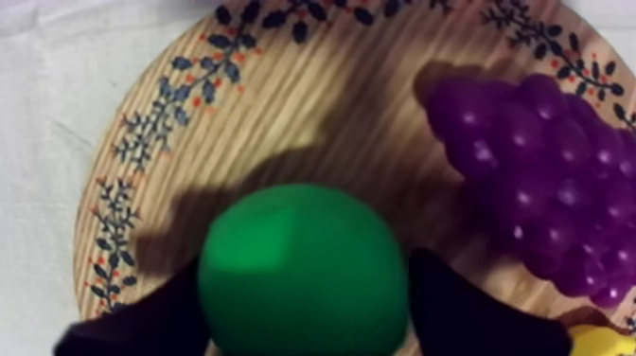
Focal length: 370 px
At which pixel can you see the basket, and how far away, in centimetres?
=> I can't see the basket here.
Can the camera see the purple grapes right now?
=> yes
Work out how far the spot at pixel column 41, row 73 is from the camera's viewpoint. Answer in a sentence.
=> The spot at pixel column 41, row 73 sits about 12.3 cm away.
From the camera, how far is the round wooden board at column 273, row 103? Answer in a sentence.
=> I'd say 12.3 cm.
